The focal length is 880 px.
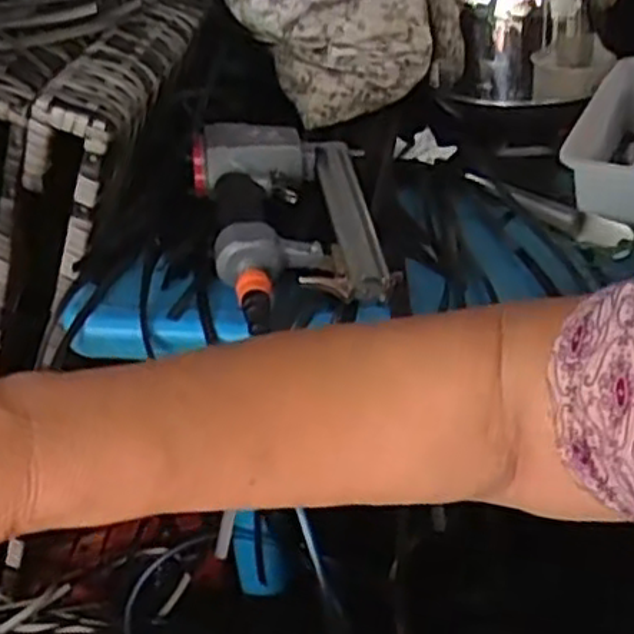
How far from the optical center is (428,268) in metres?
0.743

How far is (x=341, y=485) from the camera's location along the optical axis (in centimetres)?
35.7

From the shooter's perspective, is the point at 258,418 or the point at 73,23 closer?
the point at 258,418

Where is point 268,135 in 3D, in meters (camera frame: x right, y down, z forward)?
(-0.046, -0.170, 0.814)

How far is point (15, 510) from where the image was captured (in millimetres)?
288

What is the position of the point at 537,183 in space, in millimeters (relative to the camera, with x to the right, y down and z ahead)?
(204, -123, 810)

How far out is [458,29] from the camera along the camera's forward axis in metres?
0.938

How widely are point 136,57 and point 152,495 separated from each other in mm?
532

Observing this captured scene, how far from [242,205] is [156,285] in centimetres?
11.7

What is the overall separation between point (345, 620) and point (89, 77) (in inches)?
22.10

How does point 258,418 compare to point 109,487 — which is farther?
point 258,418

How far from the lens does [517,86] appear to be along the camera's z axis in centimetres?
108.6

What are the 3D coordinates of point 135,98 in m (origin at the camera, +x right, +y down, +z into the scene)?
(-0.148, -0.178, 0.705)

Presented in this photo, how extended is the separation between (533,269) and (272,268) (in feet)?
0.713

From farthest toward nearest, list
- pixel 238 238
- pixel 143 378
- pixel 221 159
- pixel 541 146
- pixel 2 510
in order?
pixel 541 146
pixel 221 159
pixel 238 238
pixel 143 378
pixel 2 510

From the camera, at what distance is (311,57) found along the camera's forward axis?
0.922 metres

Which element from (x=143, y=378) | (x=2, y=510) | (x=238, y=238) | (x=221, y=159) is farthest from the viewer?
(x=221, y=159)

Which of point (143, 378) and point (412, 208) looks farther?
point (412, 208)

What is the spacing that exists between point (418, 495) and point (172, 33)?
23.25 inches

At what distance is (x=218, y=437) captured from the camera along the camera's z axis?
32.9 centimetres

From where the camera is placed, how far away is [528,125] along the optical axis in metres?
0.880

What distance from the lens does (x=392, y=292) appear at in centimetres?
69.7
